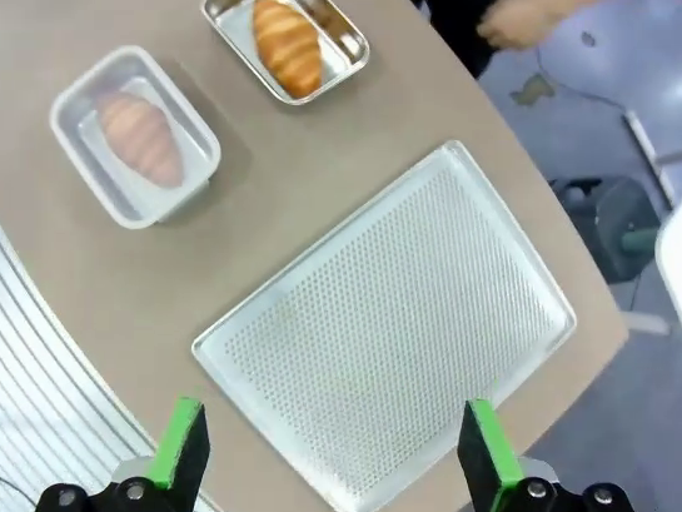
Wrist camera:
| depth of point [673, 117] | 1744 mm |
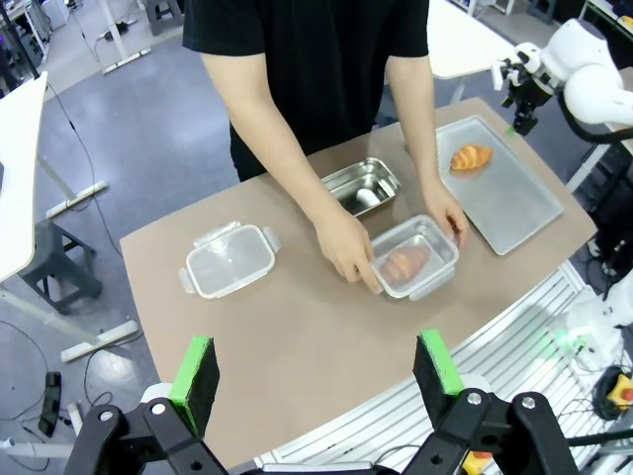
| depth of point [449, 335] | 707 mm |
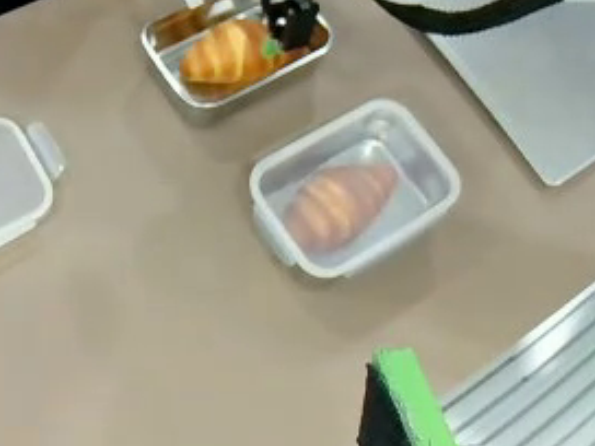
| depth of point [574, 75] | 940 mm |
